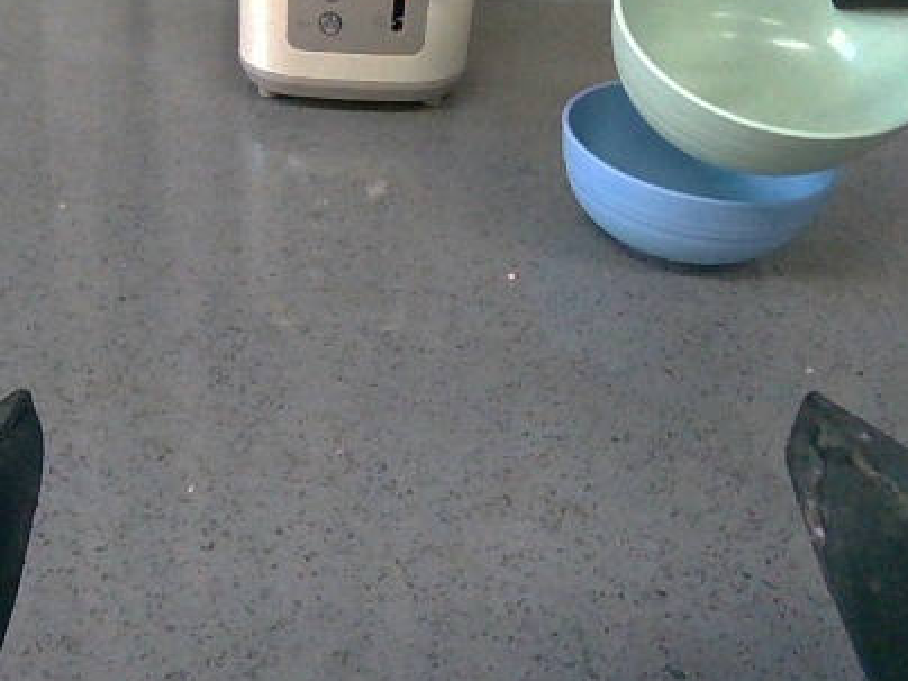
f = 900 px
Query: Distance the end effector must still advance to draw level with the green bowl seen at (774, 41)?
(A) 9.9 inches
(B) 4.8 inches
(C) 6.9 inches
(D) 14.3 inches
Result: (D)
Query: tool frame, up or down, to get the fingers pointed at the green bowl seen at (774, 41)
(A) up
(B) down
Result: (B)
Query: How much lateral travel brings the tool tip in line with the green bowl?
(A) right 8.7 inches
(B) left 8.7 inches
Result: (A)
